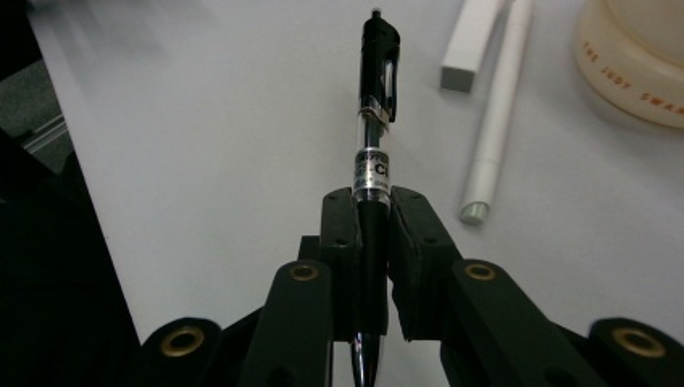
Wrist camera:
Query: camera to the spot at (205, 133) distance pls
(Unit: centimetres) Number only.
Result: 21.7
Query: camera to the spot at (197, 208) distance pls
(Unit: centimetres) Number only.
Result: 19.5
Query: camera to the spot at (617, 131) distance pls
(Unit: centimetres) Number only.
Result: 17.0
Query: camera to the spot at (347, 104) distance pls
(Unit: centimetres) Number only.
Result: 20.7
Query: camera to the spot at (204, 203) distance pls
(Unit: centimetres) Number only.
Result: 19.5
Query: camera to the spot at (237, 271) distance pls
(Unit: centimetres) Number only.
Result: 17.5
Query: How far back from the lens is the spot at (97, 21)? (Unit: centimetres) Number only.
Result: 28.8
